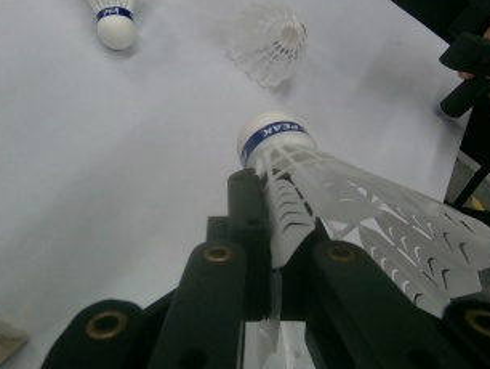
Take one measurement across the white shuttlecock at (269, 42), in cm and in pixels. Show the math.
True size ~ 6.9 cm
Edges: (239, 18), (297, 64)
Size in pixels = sqrt((297 - 239)**2 + (64 - 18)**2) = 74 px
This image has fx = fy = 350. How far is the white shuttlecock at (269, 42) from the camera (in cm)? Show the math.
Depth = focal length * true size / size in pixels = 350 * 6.9 / 74 = 32.6 cm
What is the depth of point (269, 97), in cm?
28.6
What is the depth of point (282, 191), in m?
0.096
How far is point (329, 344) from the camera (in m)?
0.067
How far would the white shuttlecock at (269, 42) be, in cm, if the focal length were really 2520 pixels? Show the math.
Depth = focal length * true size / size in pixels = 2520 * 6.9 / 74 = 235.0 cm
